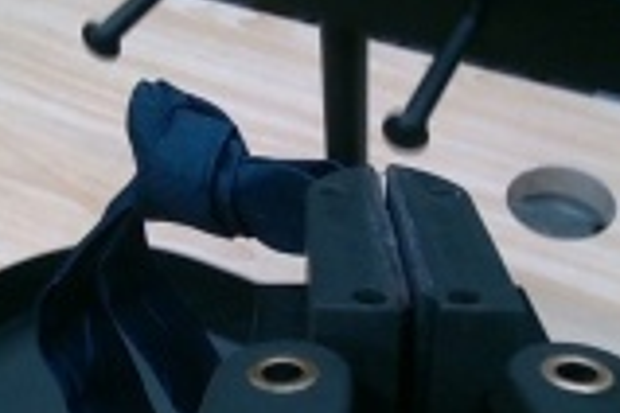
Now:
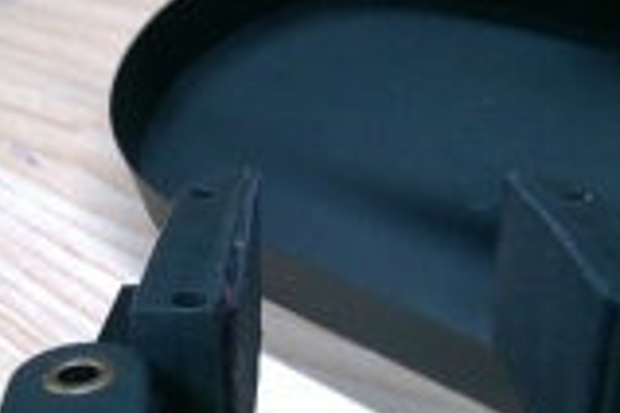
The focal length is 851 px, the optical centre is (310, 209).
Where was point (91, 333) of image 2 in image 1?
out of view
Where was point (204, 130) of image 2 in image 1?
out of view
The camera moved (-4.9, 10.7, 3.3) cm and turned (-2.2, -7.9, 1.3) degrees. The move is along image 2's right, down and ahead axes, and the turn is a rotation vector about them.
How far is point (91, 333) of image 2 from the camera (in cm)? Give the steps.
In image 1: out of view, so can't triangulate
Depth by eye ≈ 24.5 cm
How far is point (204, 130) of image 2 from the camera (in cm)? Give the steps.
In image 1: out of view, so can't triangulate
Depth by eye ≈ 29.6 cm
